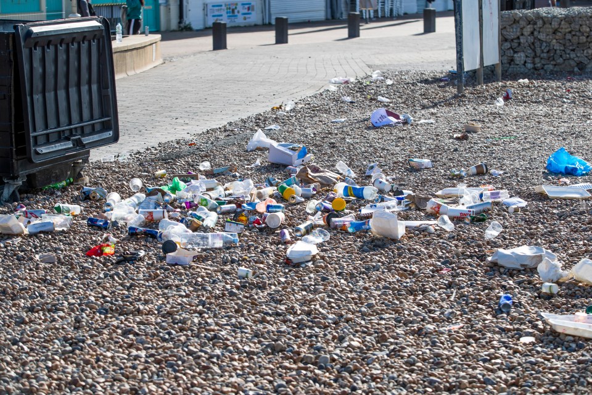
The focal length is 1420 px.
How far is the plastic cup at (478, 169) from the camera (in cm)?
1264.1
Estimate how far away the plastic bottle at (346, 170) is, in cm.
1288.3
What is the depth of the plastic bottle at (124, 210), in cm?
1051.6
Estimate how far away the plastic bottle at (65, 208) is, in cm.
1060.9
